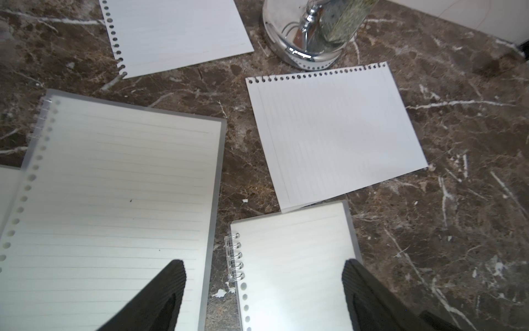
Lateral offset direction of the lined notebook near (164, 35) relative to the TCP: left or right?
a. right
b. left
b
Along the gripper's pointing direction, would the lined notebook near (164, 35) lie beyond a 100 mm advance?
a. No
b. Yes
b
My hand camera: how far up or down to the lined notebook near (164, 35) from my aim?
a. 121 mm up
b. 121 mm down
a
